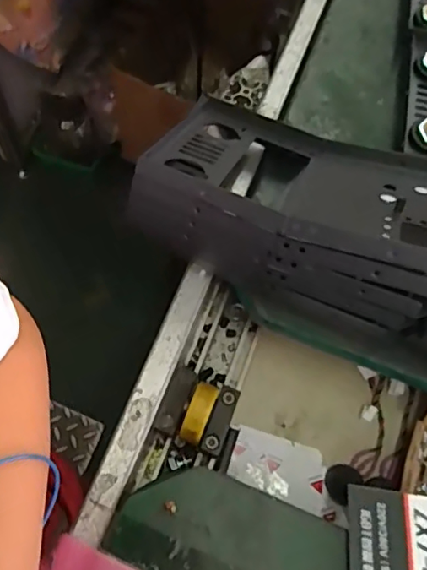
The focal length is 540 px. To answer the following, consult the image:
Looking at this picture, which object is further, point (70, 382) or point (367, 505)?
point (70, 382)

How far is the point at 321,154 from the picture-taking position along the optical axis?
46.0 cm

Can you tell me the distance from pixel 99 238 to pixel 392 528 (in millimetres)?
1073

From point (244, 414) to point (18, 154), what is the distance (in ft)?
3.610

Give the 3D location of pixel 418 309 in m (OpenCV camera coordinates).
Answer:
(0.128, 0.014, 0.366)

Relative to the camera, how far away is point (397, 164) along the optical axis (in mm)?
453

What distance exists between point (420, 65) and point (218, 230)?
28.8 cm

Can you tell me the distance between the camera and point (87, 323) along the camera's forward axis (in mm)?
1302

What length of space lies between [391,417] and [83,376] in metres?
0.921

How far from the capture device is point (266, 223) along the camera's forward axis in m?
0.359

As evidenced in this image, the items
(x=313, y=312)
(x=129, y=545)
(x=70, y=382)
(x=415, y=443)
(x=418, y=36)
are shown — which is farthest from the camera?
(x=70, y=382)

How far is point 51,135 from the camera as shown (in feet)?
4.238

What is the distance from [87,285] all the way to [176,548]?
1.016 metres

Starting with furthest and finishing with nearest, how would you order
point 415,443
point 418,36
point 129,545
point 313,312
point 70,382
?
1. point 70,382
2. point 418,36
3. point 415,443
4. point 313,312
5. point 129,545

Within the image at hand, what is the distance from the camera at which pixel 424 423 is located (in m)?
0.459

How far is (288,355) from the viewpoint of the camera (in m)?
0.503

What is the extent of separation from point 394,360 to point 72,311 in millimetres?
1008

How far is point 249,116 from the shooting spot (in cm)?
48.5

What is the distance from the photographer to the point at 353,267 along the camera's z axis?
0.357 meters

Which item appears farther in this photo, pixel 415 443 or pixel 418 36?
pixel 418 36

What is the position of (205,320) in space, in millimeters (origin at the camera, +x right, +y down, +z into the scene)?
(-9, 30, 480)

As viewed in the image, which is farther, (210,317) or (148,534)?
(210,317)

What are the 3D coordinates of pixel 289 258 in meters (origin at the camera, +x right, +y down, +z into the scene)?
(0.049, -0.019, 0.372)
